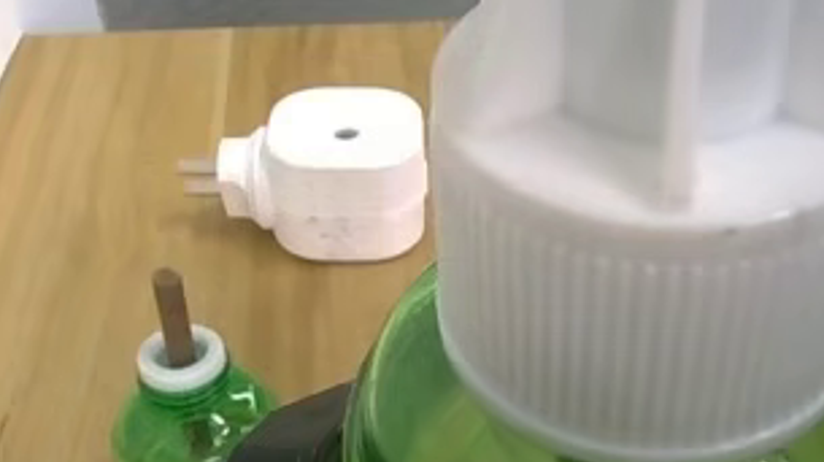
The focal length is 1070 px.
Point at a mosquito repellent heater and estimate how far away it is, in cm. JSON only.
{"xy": [339, 171], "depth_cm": 33.8}
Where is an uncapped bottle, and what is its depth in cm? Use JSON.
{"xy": [182, 433], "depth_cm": 25.2}
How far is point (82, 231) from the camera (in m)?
0.370
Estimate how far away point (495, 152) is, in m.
0.056
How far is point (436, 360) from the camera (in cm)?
6.7
